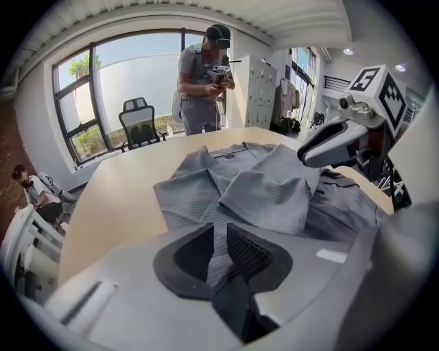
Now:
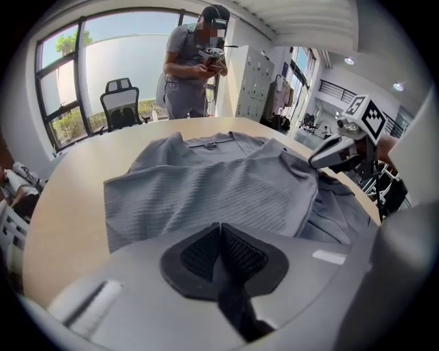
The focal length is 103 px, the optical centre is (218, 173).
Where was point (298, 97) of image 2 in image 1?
[304, 97]
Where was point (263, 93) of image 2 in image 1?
[270, 99]
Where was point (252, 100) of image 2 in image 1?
[260, 107]
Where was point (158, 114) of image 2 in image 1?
[172, 128]
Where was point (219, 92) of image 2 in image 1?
[228, 103]
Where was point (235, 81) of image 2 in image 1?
[242, 92]
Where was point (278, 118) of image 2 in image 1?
[288, 121]
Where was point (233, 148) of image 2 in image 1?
[247, 156]
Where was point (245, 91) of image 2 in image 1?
[252, 99]
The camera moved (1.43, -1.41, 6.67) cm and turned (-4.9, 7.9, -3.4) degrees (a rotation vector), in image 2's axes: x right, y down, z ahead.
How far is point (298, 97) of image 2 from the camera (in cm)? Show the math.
In image 1: (304, 97)
Lens distortion: too large to triangulate
Estimated depth ≈ 364.4 cm
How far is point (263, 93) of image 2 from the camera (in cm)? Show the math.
In image 1: (270, 99)
Lens distortion: too large to triangulate
Estimated depth ≈ 176.5 cm
